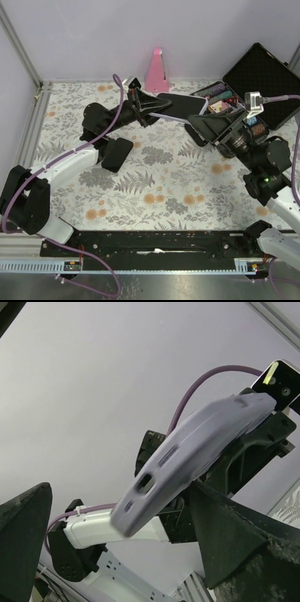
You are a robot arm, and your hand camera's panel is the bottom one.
Exercise: find the lateral displacement from the fingertips to the lavender phone case located at (185, 458). Report lengths in cm. Should be 2.5 cm right.
Estimate the camera's range to the lavender phone case located at (185, 458). Report lengths in cm. Around 10.4 cm.
